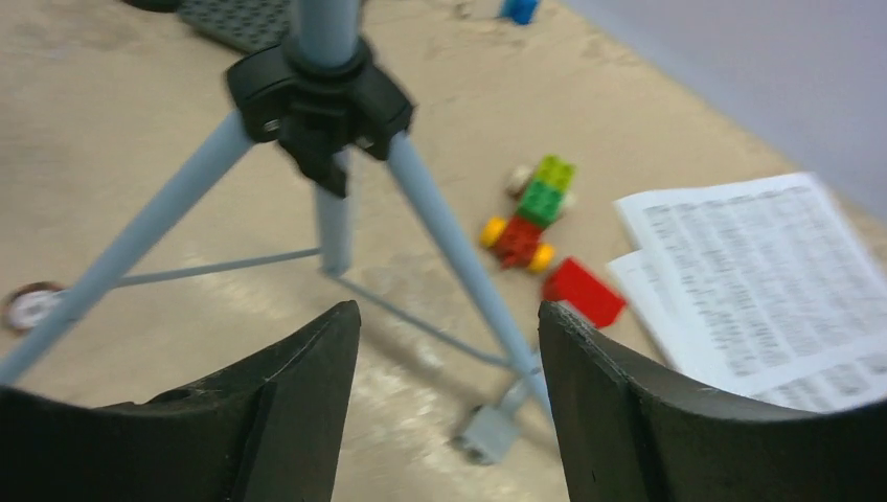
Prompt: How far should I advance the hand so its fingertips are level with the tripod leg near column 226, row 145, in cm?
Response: 5.5 centimeters

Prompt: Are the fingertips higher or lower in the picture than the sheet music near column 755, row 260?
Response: lower

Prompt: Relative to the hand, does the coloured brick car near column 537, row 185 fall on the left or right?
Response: right

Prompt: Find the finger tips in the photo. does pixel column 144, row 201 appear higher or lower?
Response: higher

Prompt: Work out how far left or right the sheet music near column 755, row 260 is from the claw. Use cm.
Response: right by 31.4 centimeters

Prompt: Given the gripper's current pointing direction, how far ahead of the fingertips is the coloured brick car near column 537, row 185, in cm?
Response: 22.9 centimeters

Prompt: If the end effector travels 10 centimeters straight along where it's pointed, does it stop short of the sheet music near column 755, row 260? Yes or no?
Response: yes

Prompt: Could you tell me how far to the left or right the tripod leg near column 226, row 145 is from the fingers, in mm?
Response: left by 77 millimeters

